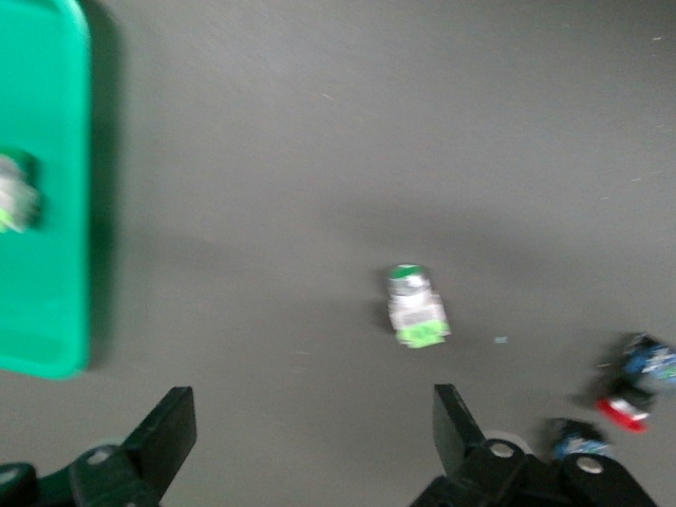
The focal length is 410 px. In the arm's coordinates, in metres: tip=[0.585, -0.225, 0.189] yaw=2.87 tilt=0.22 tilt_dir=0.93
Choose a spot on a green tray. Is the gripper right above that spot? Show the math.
Green tray: pixel (45, 92)
Where the gripper would land: (346, 265)
Gap right in the image ≈ -0.234 m
Gap up in the image ≈ 0.143 m
Image right, in the arm's axes = (cos(yaw), sin(yaw)) = (cos(2.87), sin(2.87)) = (-0.963, 0.268)
Image up, in the arm's axes = (-sin(yaw), cos(yaw)) = (-0.268, -0.963)
Move = gap right · image right + gap up · image up = -0.234 · (-0.963, 0.268) + 0.143 · (-0.268, -0.963) = (0.187, -0.200) m
New position = tip + move = (0.585, -0.225) + (0.187, -0.200) = (0.772, -0.425) m
Length of the move = √(0.187² + (-0.200)²) = 0.274 m
Lined up (within 0.02 m)? 0.274 ≥ 0.02, so no
